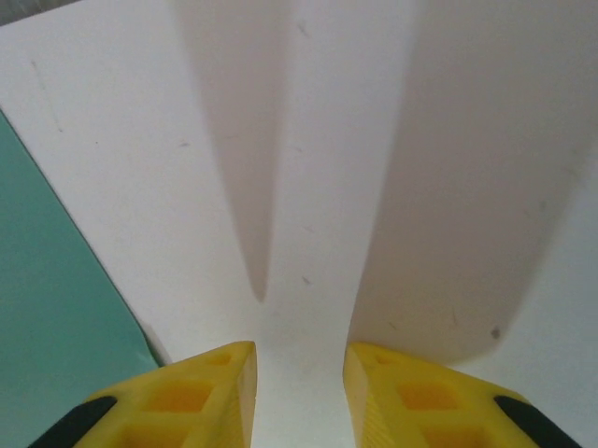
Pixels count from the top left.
In camera coordinates, the spot at (243, 249) has a depth of 0.091 meters.
Measured from the camera, the farther of the spot at (46, 246) and the spot at (320, 101) is the spot at (46, 246).
The range from the camera to the spot at (384, 227) is 0.078 meters.
Relative to the camera, the spot at (547, 138) sits at a depth of 0.064 meters.
Relative to the camera, the spot at (391, 342) sits at a depth of 0.086 meters.
A straight line from the spot at (384, 227) to the spot at (434, 181) would be 0.014 meters long.
The distance between the lens and the spot at (434, 181) is 0.072 meters.
